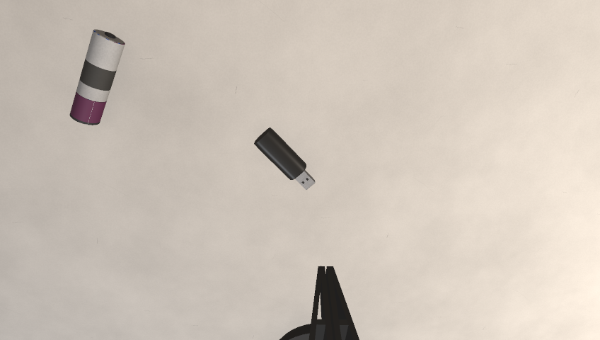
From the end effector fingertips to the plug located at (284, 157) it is 3 in.
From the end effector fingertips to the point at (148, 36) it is 6 in.
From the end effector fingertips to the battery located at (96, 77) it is 6 in.
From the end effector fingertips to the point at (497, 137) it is 6 in.
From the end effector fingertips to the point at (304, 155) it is 3 in.
